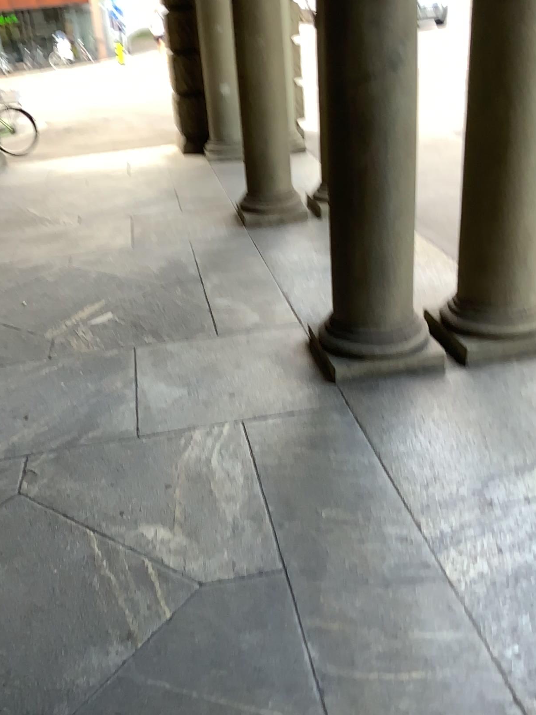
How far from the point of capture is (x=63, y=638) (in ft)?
7.07

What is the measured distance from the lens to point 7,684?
2026 mm

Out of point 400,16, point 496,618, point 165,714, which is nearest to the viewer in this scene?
point 165,714

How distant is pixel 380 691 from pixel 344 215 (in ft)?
6.86

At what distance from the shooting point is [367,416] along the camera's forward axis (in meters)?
3.10

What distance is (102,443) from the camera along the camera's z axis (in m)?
3.09

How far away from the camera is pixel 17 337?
4.13 metres

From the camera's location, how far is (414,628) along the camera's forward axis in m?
2.10

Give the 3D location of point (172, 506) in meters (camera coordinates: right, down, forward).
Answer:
(-0.36, 0.57, 2.67)

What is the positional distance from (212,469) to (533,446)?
4.23 feet

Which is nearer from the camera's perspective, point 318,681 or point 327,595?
point 318,681

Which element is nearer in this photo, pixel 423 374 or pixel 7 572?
pixel 7 572

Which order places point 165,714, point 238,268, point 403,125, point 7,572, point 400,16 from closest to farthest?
1. point 165,714
2. point 7,572
3. point 400,16
4. point 403,125
5. point 238,268

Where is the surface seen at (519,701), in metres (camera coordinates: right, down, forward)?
(0.66, 0.90, 1.87)

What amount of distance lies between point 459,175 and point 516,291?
0.64 meters

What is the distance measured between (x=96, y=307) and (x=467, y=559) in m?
2.88

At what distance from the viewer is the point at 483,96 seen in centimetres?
320

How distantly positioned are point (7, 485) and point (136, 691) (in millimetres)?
1196

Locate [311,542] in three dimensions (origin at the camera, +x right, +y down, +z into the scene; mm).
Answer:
(150, 642, 2445)

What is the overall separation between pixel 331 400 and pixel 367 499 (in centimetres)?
71

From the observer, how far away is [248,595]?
2.26m

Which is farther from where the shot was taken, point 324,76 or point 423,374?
point 423,374

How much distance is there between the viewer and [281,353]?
12.1 feet
